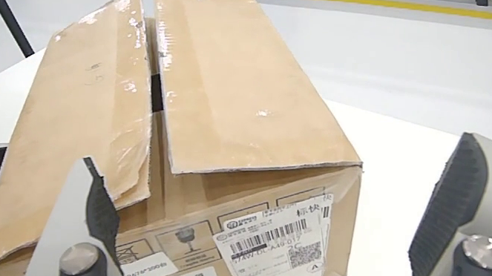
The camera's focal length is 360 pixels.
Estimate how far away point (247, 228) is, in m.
0.24
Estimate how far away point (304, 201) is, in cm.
23.9
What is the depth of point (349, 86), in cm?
151.7
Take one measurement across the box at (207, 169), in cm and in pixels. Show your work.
Real size ≈ 27.3 cm
Edge pixels: (18, 121), (356, 207)
Size in pixels = √((356 - 18)² + (207 - 121)²) = 349 px
